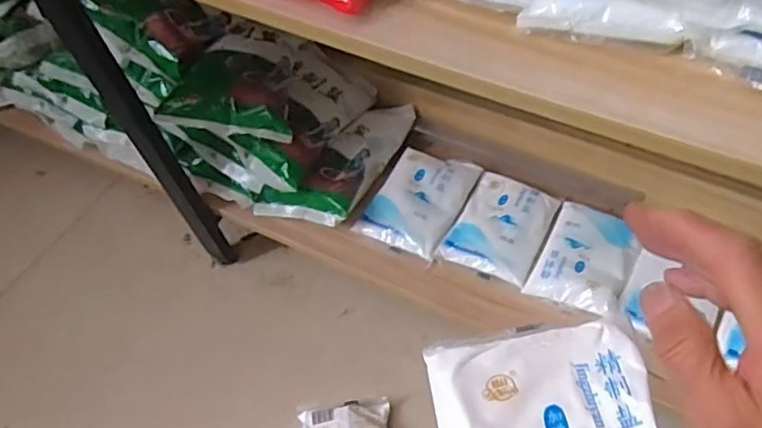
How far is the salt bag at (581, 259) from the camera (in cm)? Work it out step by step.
Edges: (601, 211), (567, 306)
Physical span: about 12.4 cm
Span in the image = sqrt((601 - 567)^2 + (306 - 211)^2) = 101 px
Focal length: about 620 px
Depth = focal length * physical span / span in the image = 620 * 12.4 / 101 = 76.1 cm
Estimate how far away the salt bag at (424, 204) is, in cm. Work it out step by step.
Edges: (352, 229), (482, 170)
Physical span: about 18.8 cm
Span in the image = sqrt((482 - 352)^2 + (229 - 170)^2) = 143 px
Depth = focal length * physical span / span in the image = 620 * 18.8 / 143 = 81.5 cm
